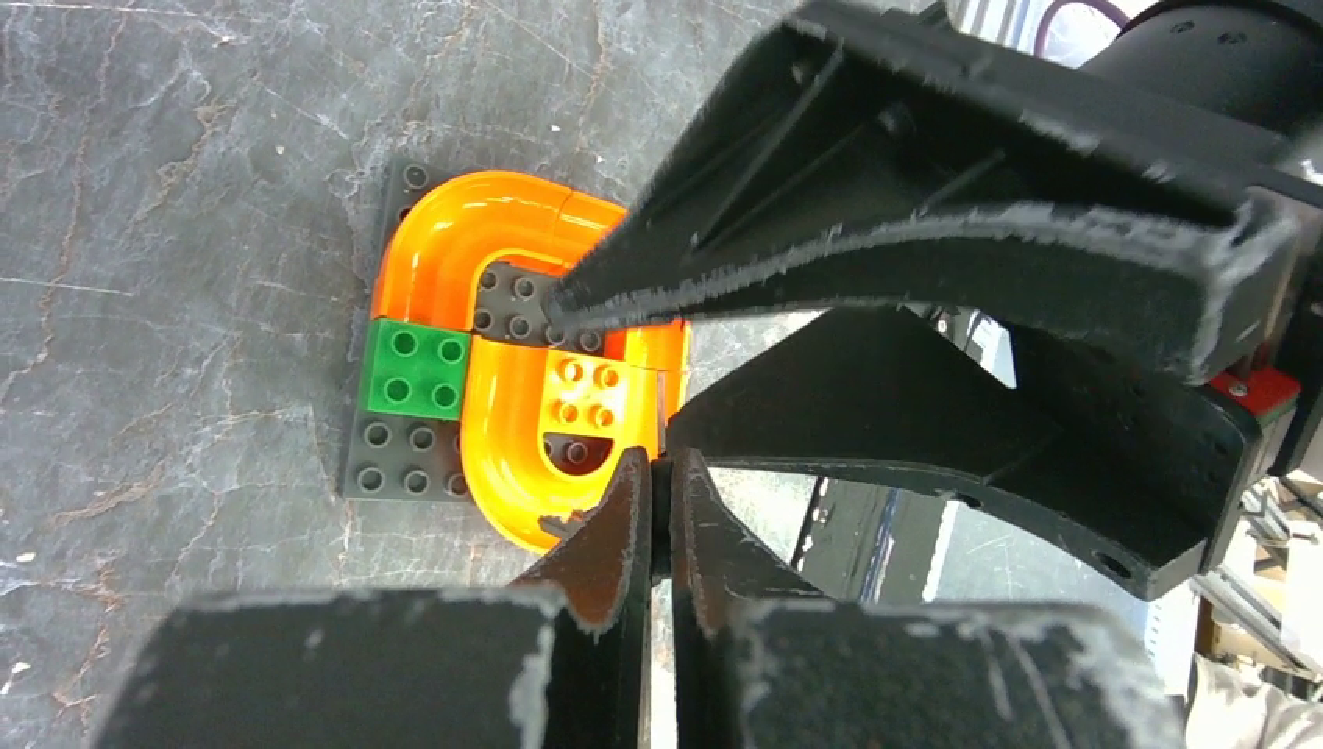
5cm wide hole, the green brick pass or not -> yep
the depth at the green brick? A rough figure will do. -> 23cm
